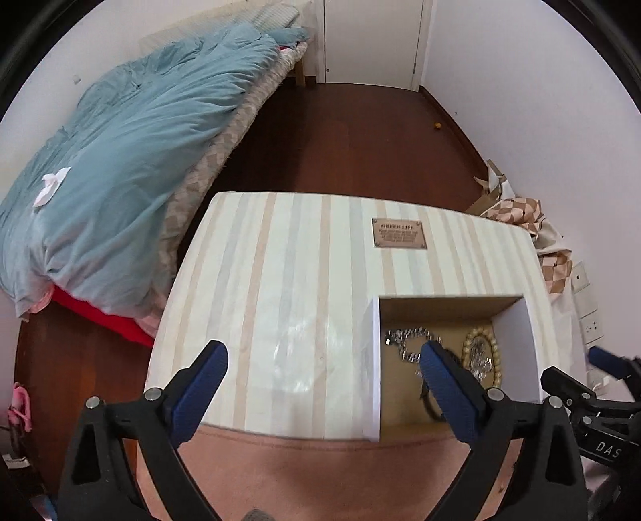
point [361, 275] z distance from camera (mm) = 294
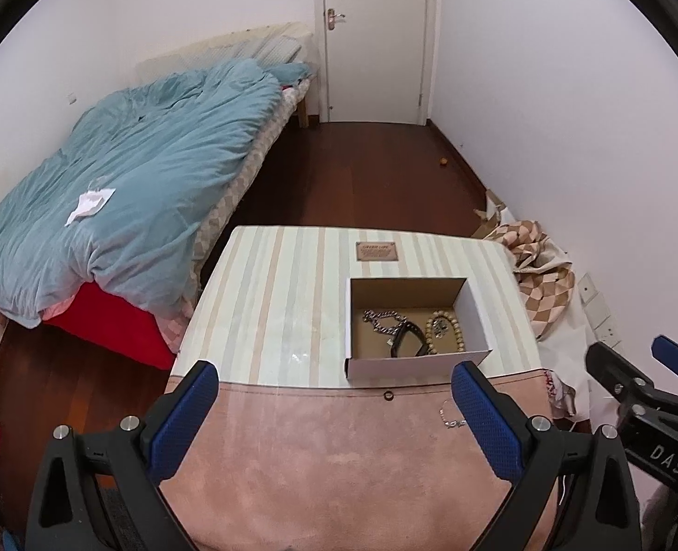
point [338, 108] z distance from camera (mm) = 2163
